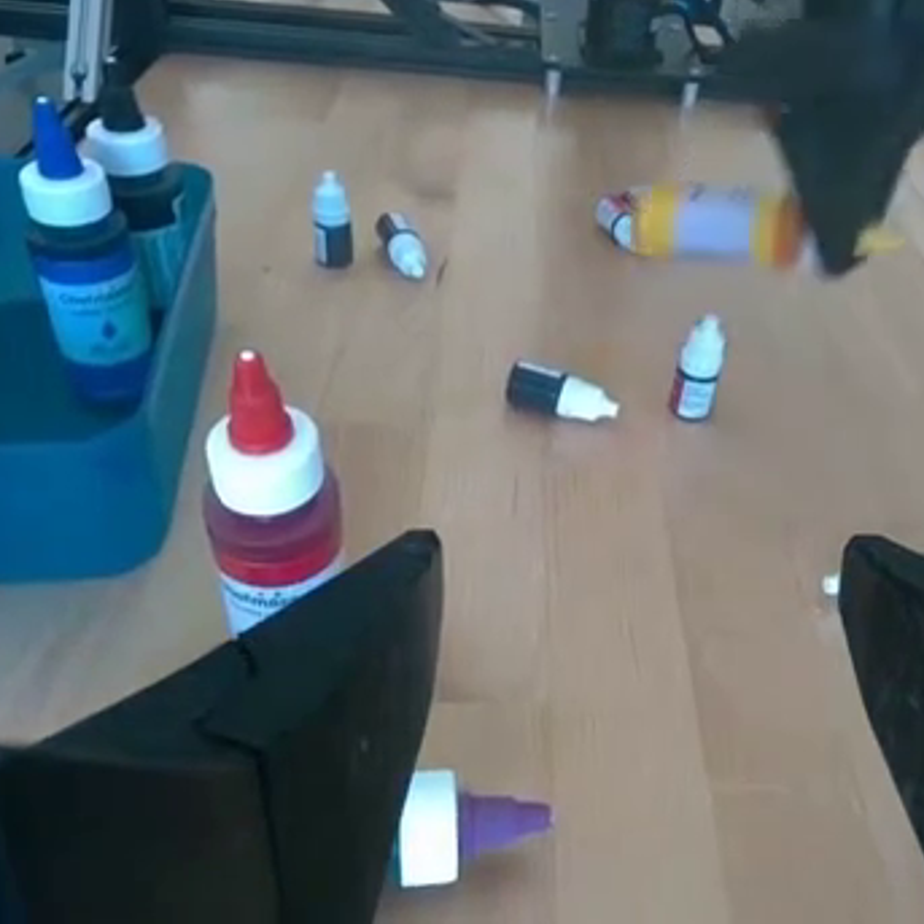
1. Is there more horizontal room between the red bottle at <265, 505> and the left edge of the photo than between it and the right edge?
No.
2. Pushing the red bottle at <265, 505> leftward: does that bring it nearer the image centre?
No.
